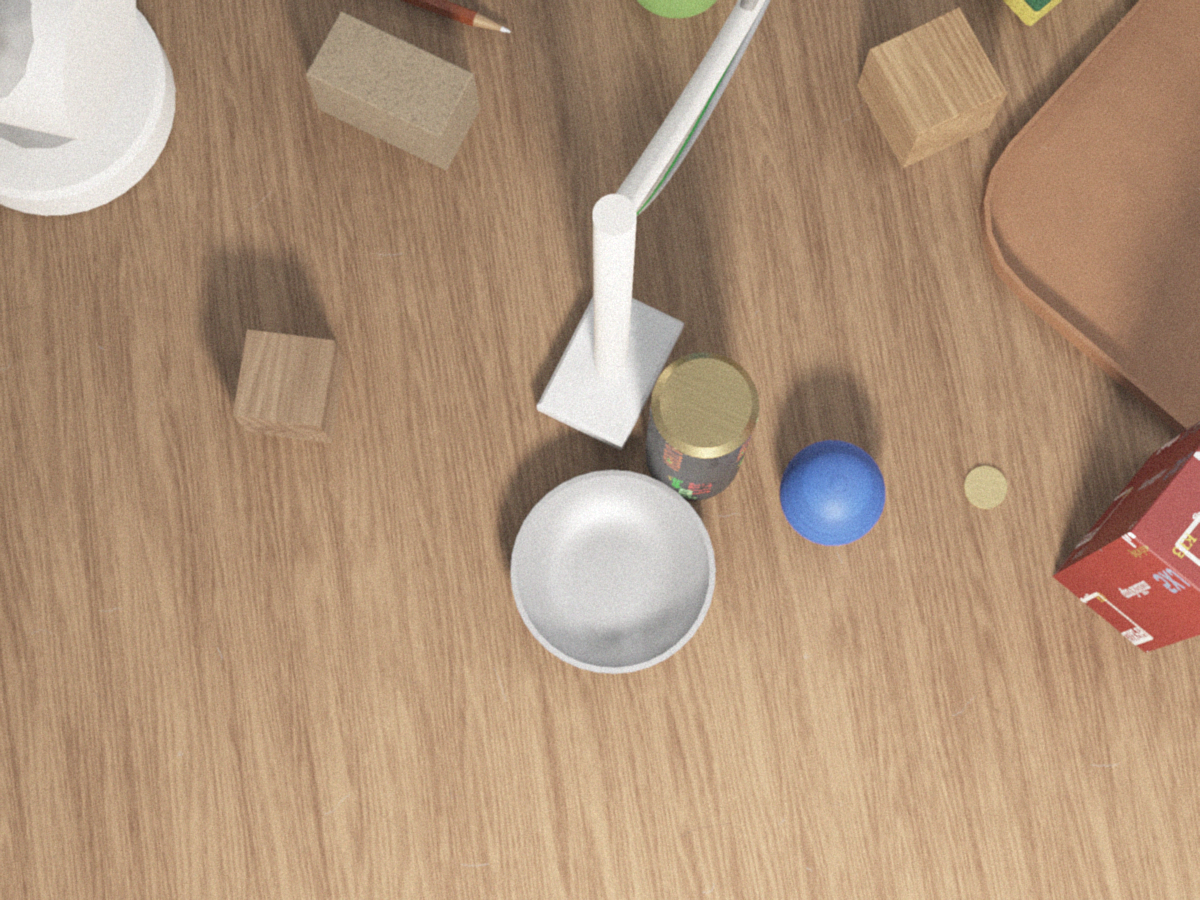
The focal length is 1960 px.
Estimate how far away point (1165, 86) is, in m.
1.126
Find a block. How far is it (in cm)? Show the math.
Pixel: (931, 87)
Edge pixels: (874, 115), (988, 58)
Size in the image = √((988 − 874)² + (115 − 58)²) = 127 px
True size ≈ 7.2 cm
Distance from the camera = focal length × true size / size in the image = 1960 × 7.2 / 127 = 111.1 cm
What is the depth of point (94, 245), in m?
1.111
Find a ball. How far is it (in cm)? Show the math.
Pixel: (832, 492)
Edge pixels: (785, 469), (879, 516)
Size in the image = √((879 − 785)² + (516 − 469)²) = 105 px
True size ≈ 5.5 cm
Distance from the camera = focal length × true size / size in the image = 1960 × 5.5 / 105 = 102.7 cm
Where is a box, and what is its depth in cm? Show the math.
Pixel: (394, 90)
Edge pixels: (317, 53), (469, 126)
Size in the image = √((469 − 317)² + (126 − 53)²) = 169 px
True size ≈ 9.3 cm
Distance from the camera = focal length × true size / size in the image = 1960 × 9.3 / 169 = 107.9 cm
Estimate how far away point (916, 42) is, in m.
1.075
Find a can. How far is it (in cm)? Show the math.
Pixel: (700, 424)
Edge pixels: (650, 407), (747, 443)
Size in the image = √((747 − 650)² + (443 − 407)²) = 103 px
True size ≈ 5.1 cm
Distance from the camera = focal length × true size / size in the image = 1960 × 5.1 / 103 = 97.0 cm
